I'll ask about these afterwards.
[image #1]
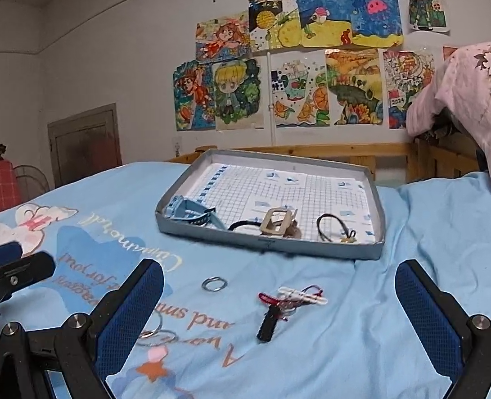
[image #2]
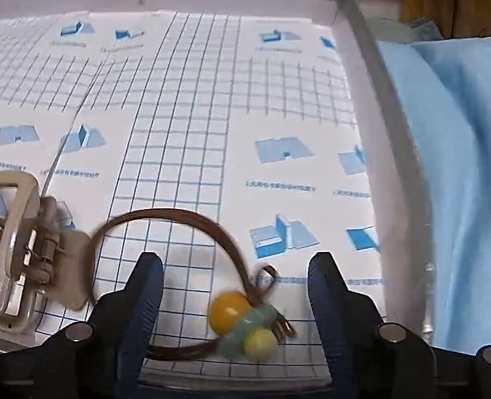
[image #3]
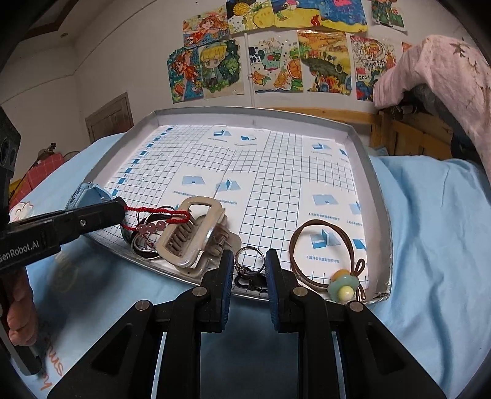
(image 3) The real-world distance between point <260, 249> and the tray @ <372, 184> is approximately 5 in.
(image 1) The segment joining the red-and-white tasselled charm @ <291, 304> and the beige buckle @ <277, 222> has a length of 6 in.
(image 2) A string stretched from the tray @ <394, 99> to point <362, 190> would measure 2 in.
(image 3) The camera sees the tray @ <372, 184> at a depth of 7 in.
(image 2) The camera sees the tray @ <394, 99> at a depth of 7 in.
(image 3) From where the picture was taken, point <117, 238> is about 6 in away.
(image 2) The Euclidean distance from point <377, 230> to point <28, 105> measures 8 in.
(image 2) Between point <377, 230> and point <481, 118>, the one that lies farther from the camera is point <481, 118>.
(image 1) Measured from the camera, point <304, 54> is 45 in away.
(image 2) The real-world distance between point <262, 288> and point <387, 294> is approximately 2 in.
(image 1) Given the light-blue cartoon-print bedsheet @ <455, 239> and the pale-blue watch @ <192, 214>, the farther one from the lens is the pale-blue watch.
